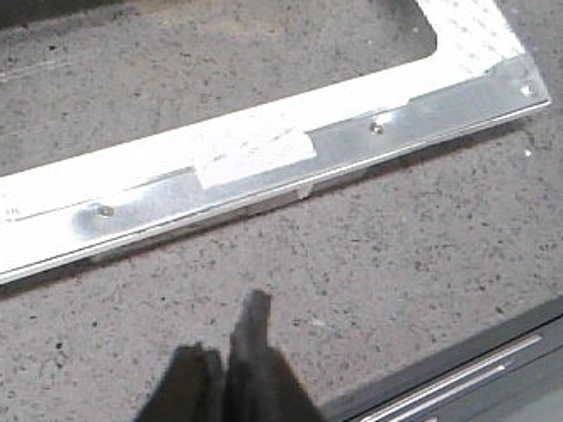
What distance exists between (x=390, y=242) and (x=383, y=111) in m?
0.06

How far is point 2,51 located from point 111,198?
11.5cm

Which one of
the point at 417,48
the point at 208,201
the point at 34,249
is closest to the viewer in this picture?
the point at 34,249

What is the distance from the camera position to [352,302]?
13.78 inches

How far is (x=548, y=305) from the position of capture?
0.37m

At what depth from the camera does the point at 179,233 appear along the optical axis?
1.150 feet

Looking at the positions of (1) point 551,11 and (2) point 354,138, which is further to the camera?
(1) point 551,11

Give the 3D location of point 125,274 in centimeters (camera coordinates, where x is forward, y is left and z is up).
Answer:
(34.0, 6.4, -2.6)

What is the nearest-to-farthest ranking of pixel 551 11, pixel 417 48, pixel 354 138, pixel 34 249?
pixel 34 249
pixel 354 138
pixel 417 48
pixel 551 11

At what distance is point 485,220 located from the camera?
14.95 inches

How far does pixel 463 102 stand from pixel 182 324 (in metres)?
0.15

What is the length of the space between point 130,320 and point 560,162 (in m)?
0.21

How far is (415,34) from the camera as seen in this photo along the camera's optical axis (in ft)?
1.34

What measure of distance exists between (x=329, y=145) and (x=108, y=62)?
0.12 meters

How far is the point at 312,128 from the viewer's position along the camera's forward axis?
1.143 feet

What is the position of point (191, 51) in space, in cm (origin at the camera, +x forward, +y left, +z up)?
(40.0, 4.3, 7.6)

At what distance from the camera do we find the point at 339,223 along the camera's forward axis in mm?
367

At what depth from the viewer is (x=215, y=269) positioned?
34.7 centimetres

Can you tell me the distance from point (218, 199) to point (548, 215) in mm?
158

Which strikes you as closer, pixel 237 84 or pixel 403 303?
pixel 403 303

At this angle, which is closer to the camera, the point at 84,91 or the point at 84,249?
the point at 84,249

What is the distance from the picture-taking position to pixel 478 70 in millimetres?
375

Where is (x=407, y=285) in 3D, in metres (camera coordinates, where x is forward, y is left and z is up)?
(0.358, -0.053, -0.031)
